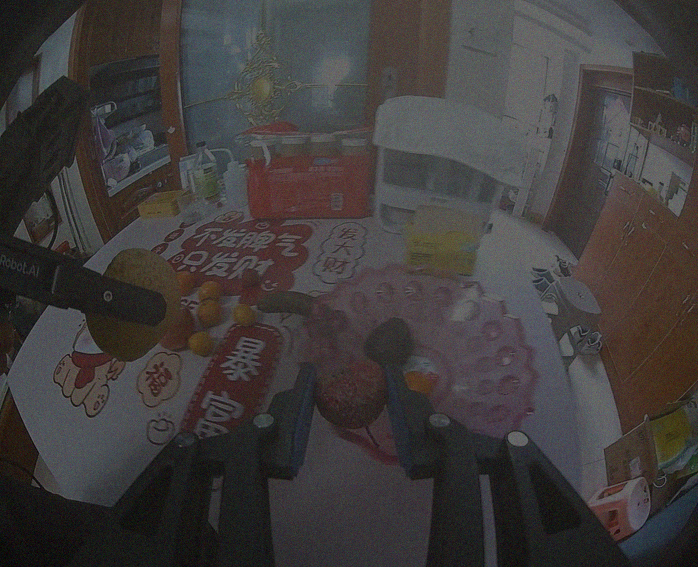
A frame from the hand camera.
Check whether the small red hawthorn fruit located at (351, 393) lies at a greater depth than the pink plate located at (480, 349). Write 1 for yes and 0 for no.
0

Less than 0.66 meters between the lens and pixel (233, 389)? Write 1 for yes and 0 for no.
1

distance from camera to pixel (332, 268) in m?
about 0.475 meters

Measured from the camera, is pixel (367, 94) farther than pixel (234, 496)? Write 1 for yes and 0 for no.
1

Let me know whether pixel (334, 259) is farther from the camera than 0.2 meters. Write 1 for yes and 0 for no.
1

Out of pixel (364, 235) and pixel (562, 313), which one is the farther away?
pixel (562, 313)

